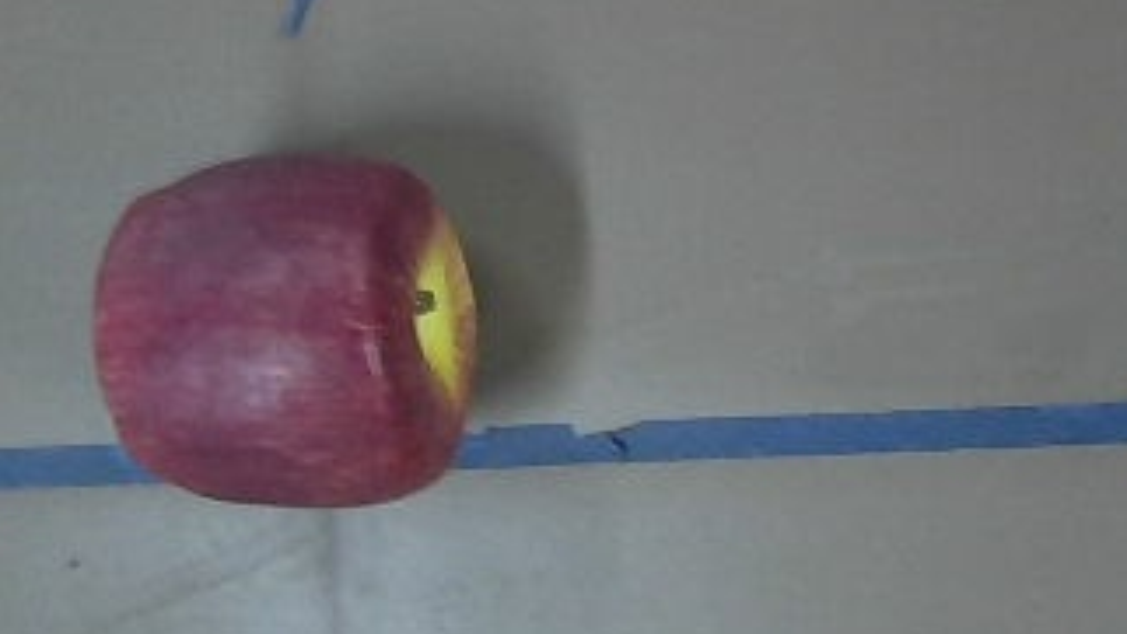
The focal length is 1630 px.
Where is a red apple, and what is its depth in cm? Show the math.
Position in the image: (285, 309)
Opposite edges: (96, 331), (474, 331)
Span in pixels = 474 − 96 = 378 px
True span ≈ 7.5 cm
Distance from the camera = focal length × true span / span in pixels = 1630 × 7.5 / 378 = 32.3 cm
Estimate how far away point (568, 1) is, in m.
0.377
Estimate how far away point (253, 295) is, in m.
0.320
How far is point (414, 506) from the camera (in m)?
0.391
